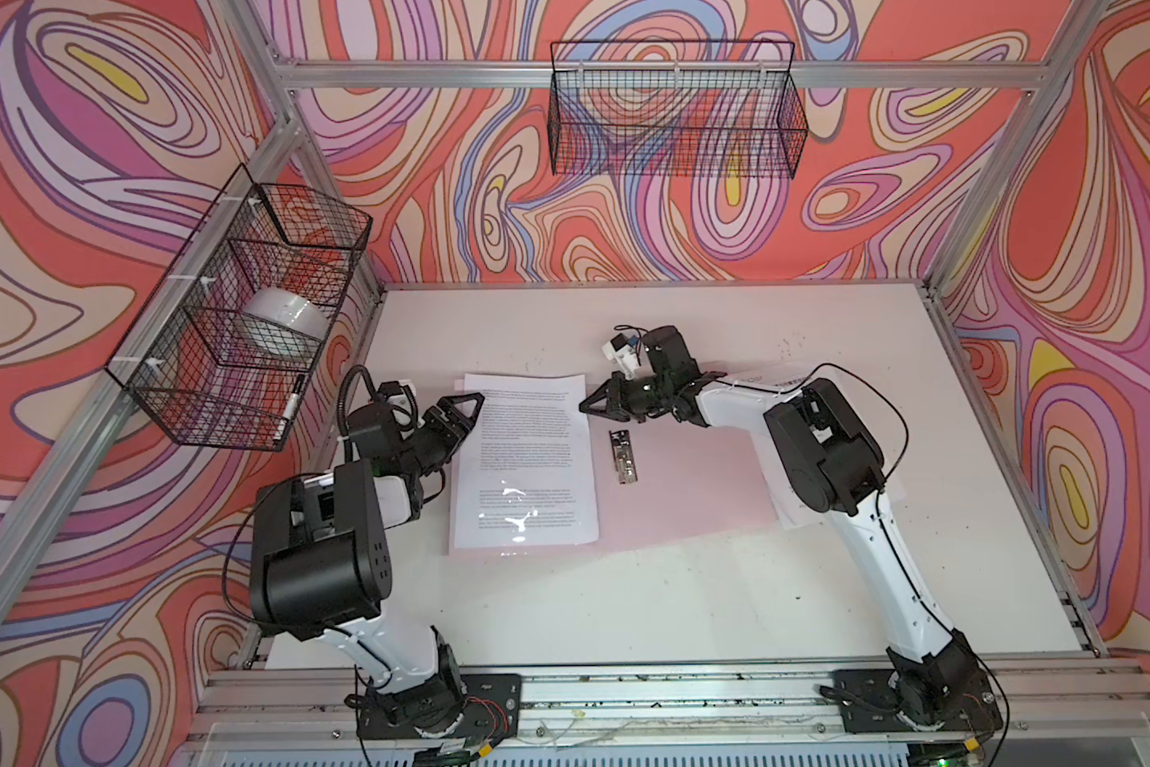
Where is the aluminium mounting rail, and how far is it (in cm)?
(238, 707), 75.5 cm
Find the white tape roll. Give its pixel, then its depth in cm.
(285, 322), 74.7 cm
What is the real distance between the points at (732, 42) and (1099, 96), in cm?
53.6
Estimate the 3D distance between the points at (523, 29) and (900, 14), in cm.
56.8
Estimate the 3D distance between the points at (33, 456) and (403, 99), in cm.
68.3
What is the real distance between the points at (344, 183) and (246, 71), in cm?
23.2
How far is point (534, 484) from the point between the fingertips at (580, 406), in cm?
16.3
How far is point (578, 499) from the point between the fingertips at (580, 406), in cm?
17.0
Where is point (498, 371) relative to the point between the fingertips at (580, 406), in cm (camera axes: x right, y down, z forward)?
-15.5, -5.8, 6.2
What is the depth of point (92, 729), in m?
0.594
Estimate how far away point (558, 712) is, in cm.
75.2
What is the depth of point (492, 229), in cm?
117.7
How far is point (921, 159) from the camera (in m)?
1.071
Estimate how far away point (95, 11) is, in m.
0.617
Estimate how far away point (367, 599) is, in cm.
47.2
